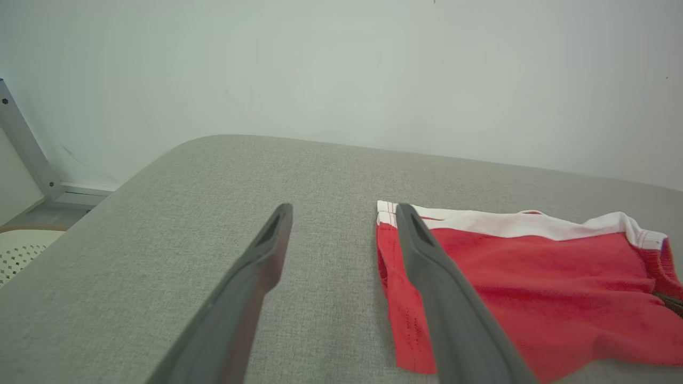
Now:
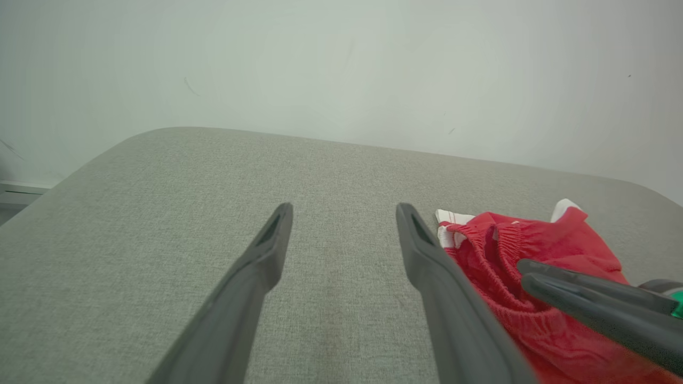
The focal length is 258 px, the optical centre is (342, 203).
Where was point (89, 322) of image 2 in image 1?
[166, 303]
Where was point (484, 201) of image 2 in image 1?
[514, 205]
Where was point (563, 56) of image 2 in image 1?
[595, 60]
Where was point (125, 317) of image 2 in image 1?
[196, 299]
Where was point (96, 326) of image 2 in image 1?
[173, 306]
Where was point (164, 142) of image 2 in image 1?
[212, 148]
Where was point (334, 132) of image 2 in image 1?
[363, 138]
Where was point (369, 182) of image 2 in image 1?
[401, 186]
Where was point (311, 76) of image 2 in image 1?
[342, 85]
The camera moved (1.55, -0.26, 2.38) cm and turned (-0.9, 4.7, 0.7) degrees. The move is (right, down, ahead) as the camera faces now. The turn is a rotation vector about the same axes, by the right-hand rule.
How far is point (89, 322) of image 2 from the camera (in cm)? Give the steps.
Same point in image 1: (166, 303)
Lens distortion: too large to triangulate
Estimated depth ~ 15.6 cm
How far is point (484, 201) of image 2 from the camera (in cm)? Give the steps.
Same point in image 1: (514, 205)
Lens distortion: small
Without the rotation = (514, 205) rotated by (0.9, -4.7, -0.7) degrees = (485, 199)
Shift in y = 199 - 201 = -2 px, too small to triangulate
Estimated depth ~ 32.0 cm
